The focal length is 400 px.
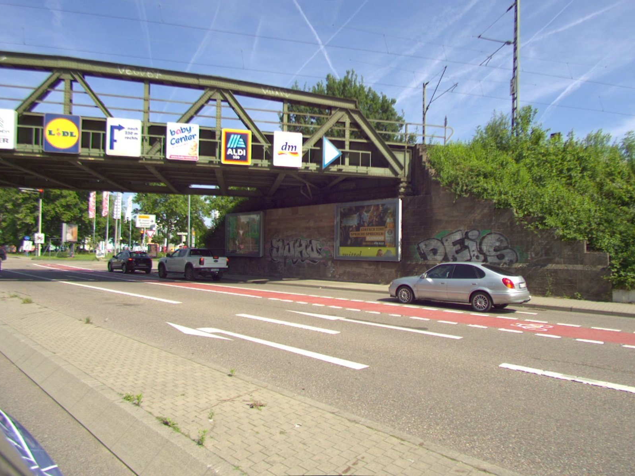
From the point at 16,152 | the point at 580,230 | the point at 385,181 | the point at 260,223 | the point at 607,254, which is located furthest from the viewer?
the point at 260,223

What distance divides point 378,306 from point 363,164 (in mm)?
9114

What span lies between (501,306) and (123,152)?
14876mm

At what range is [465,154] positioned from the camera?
18.2 m

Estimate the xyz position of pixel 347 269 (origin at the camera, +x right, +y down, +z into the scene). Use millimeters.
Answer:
(1569, 1552, 20218)

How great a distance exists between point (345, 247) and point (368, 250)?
53.9 inches

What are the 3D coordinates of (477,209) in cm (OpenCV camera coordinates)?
(647, -112, 1580)

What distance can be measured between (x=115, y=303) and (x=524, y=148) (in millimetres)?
18123

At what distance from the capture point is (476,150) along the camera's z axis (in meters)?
18.1

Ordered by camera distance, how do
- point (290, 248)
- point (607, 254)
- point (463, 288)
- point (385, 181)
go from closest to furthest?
point (463, 288) → point (607, 254) → point (385, 181) → point (290, 248)

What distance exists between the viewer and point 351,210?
19.9 meters

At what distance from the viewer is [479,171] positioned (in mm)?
16671

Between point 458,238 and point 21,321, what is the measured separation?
47.3 ft

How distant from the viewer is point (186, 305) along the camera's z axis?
1163 centimetres

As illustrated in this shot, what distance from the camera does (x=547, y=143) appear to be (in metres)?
18.5

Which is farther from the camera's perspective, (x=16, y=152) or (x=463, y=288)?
(x=16, y=152)

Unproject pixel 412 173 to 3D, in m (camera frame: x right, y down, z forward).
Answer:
(4.61, -3.04, 19.10)

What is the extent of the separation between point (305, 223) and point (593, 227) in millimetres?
13726

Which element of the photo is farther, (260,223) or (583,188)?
(260,223)

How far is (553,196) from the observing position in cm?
1523

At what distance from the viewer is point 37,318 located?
774cm

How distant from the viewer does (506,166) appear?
16.8 meters
